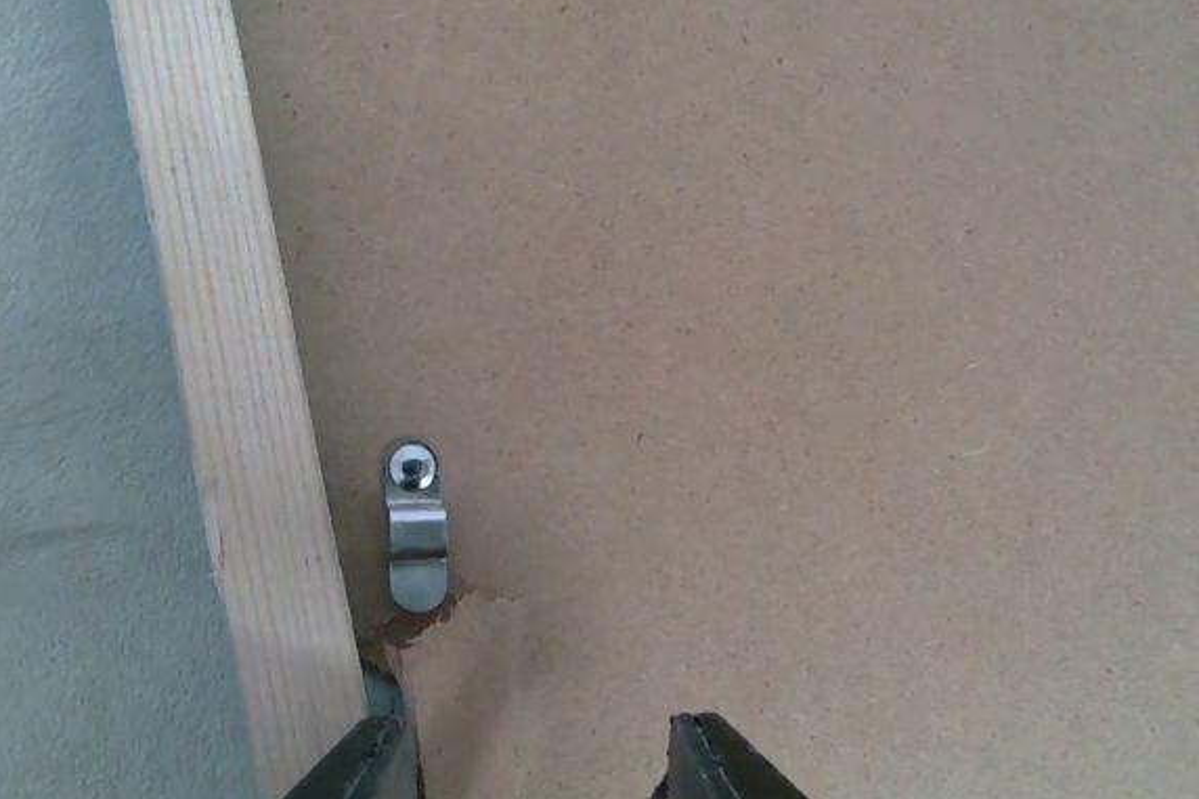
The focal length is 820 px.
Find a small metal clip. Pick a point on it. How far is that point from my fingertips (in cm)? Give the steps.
Where the fingertips would meet: pixel (542, 762), depth: about 9.5 cm
Small metal clip: pixel (418, 523), depth: about 11.8 cm
Ahead = object depth - fingertip depth = 11.8 - 9.5 = 2.3 cm
Right of the fingertips: about -1.8 cm
Down from the fingertips: about -2.6 cm
Distance = sqrt(ahead^2 + right^2 + down^2) = sqrt(2.3^2 + (-1.8)^2 + (-2.6)^2) = 3.9 cm
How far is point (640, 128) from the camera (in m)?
0.14
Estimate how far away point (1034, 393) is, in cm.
16.3
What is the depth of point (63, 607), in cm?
10.7
